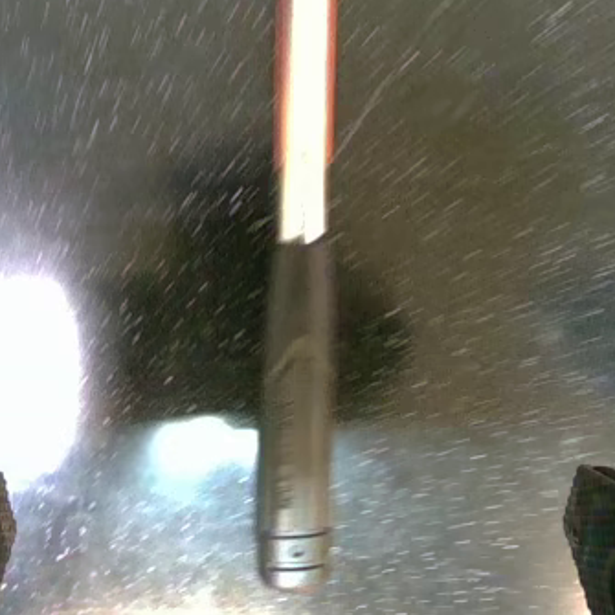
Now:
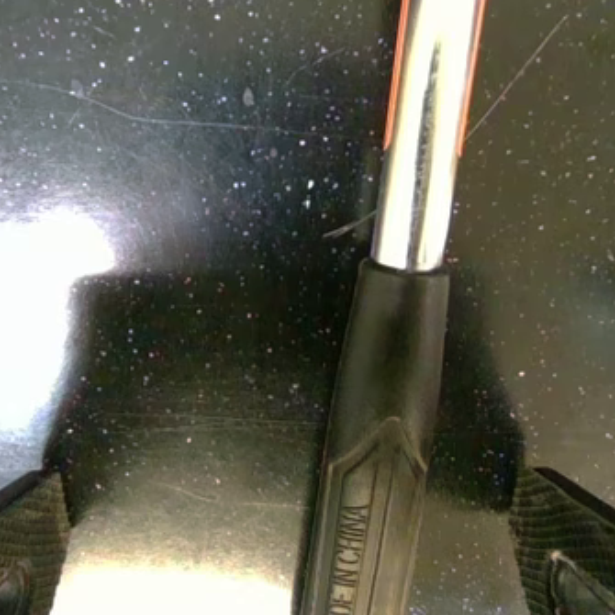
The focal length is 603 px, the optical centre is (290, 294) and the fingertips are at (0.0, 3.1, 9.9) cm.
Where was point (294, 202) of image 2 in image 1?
[233, 236]
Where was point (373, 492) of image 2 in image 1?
[296, 391]
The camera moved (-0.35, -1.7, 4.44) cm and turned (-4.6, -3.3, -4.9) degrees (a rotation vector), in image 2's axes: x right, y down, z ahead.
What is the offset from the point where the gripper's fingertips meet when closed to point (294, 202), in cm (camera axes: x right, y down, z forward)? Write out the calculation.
Same point in image 1: (233, 236)
Lens distortion: small
Without the rotation = (233, 236) rotated by (4.6, 3.3, 4.9) degrees = (275, 184)
Disparity in x = 275 - 294 = -19 px
Pixels from centre = 275 - 290 = -15 px
Depth = (focal length * move right - pixels from centre * move ahead) / disparity = (603 * (-0.35) - (-15) * 4.44) / (-19) = (-211.05 - (-66.6)) / (-19) = -144.45 / (-19) = 7.6 cm
Right of the camera = (x - centre x) * depth / focal length = (294 - 290) * 7.6 / 603 = 0.1 cm
Down from the camera = (y - centre y) * depth / focal length = (202 - 294) * 7.6 / 603 = -1.2 cm
Offset = (right, down, depth) - fingertips = (0.1, -1.2, 7.6) - (0.0, 3.1, 9.9) = (0.1, -4.3, -2.3) cm
Is that point where the fingertips would close? no
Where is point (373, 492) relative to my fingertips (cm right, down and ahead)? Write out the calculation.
Same point in image 1: (296, 391)
Lens distortion: small
Without the rotation = (296, 391) rotated by (4.6, 3.3, 4.9) degrees = (324, 344)
Disparity in y = 344 - 492 = -148 px
Pixels from centre = 344 - 294 = 50 px
Depth = (focal length * move down - pixels from centre * move ahead) / disparity = (603 * (-1.7) - 50 * 4.44) / (-148) = (-1025.1 - 222) / (-148) = -1247.1 / (-148) = 8.4 cm
Right of the camera = (x - centre x) * depth / focal length = (373 - 290) * 8.4 / 603 = 1.2 cm
Down from the camera = (y - centre y) * depth / focal length = (492 - 294) * 8.4 / 603 = 2.8 cm
Offset = (right, down, depth) - fingertips = (1.2, 2.8, 8.4) - (0.0, 3.1, 9.9) = (1.2, -0.3, -1.5) cm
Is that point where the fingertips would close? yes
